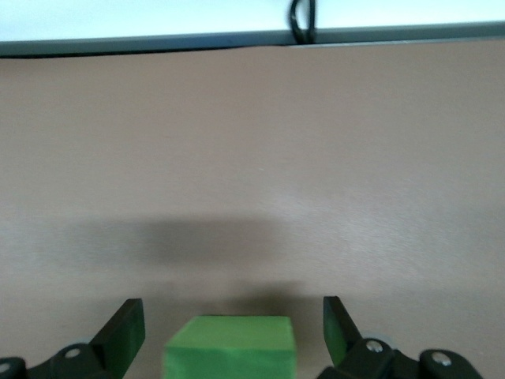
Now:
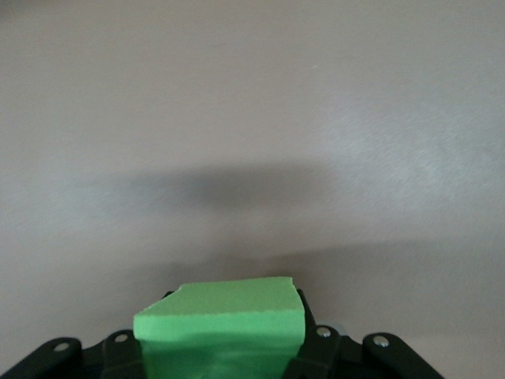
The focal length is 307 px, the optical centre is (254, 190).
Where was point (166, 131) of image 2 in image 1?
[105, 215]
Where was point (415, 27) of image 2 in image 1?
[350, 147]
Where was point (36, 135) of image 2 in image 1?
out of view
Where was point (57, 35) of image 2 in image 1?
[8, 106]
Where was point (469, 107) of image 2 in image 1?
[396, 225]
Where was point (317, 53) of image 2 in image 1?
[262, 158]
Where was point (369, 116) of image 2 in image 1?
[306, 223]
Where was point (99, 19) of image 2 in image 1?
[55, 97]
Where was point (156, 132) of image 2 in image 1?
[94, 215]
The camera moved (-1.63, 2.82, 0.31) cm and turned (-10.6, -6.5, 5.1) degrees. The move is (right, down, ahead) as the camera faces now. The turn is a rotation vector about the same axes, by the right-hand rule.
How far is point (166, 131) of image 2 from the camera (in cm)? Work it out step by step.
Same point in image 1: (105, 215)
Lens distortion: small
Corrected for the turn = (105, 215) rotated by (10.6, 6.5, -5.1) degrees = (146, 169)
Parallax in y = 169 - 131 = 38 px
Pixels from centre = 169 - 190 = -21 px
Depth = (focal length * move down - pixels from centre * move ahead) / parallax = (307 * 2.82 - (-21) * 0.31) / 38 = (865.74 - (-6.51)) / 38 = 872.25 / 38 = 23.0 cm
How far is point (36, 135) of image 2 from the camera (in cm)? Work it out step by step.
Same point in image 1: out of view, so can't triangulate
Depth by eye: about 24.4 cm
